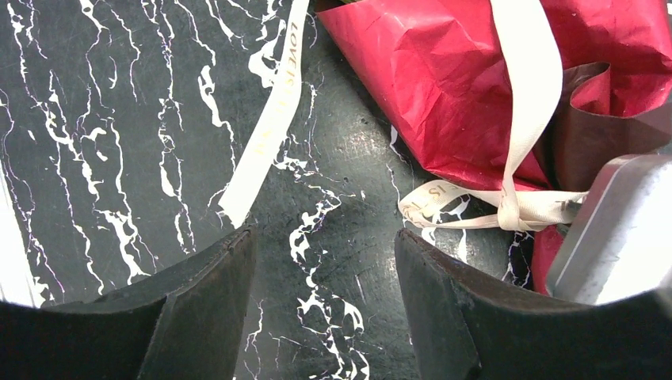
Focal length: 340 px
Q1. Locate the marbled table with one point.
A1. (103, 158)

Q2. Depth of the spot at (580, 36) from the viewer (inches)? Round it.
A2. 8 in

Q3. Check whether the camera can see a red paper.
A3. yes

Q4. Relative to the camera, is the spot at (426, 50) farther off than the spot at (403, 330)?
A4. no

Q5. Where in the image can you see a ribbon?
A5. (265, 134)

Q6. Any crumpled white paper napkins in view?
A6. no

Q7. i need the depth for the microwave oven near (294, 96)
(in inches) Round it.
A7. no microwave oven visible

